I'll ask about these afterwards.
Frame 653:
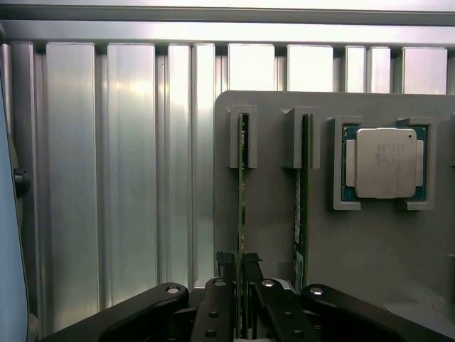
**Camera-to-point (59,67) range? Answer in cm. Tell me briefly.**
Roughly 18.0 cm.

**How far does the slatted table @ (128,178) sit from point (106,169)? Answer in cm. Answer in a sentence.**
They're about 1.5 cm apart.

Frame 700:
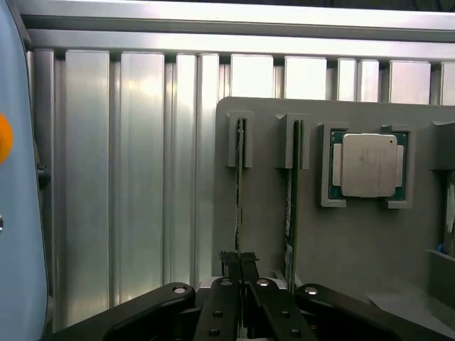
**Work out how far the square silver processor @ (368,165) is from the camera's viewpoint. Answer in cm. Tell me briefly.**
Approximately 18.9 cm.

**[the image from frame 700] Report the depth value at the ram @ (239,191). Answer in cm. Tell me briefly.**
Approximately 18.7 cm.

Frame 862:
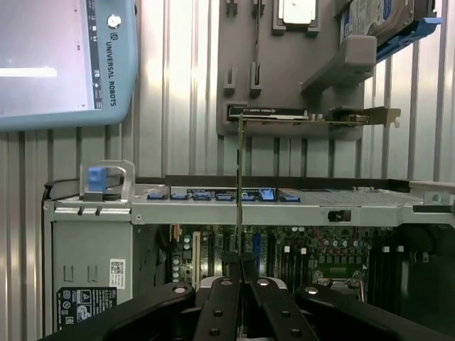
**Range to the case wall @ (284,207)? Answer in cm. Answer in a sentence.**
I'd estimate 23.1 cm.

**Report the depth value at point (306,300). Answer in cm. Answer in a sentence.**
I'd say 9.6 cm.

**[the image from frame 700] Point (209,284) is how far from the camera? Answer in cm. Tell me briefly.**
Roughly 11.2 cm.

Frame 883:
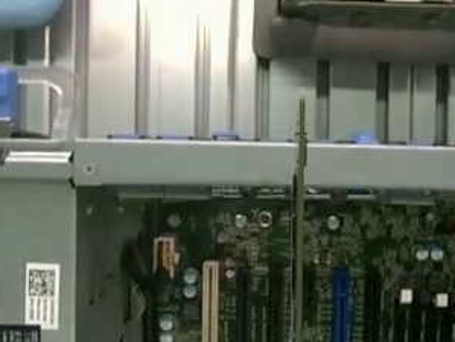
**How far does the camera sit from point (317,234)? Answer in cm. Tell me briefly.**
37.5 cm.

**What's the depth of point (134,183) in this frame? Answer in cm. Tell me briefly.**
Estimated at 23.0 cm.

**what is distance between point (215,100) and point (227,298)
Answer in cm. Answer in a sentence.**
That's roughly 12.9 cm.

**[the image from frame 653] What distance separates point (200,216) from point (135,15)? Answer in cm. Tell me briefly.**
Just about 14.0 cm.

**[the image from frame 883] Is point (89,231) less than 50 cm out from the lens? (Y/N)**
Y

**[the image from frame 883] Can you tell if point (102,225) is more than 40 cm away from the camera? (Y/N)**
N

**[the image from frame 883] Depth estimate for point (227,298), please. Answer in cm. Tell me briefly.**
Close to 37.3 cm.

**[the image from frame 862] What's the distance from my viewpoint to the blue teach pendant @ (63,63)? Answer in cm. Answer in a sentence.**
That's 35.2 cm.

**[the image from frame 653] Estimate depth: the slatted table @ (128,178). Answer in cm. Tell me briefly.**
Around 18.5 cm.

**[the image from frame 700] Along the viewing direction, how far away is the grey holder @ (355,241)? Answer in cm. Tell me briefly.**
20.5 cm, roughly.

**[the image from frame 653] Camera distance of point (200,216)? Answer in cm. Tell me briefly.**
Around 18.7 cm.

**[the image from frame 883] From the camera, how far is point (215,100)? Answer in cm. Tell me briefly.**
Around 40.0 cm.

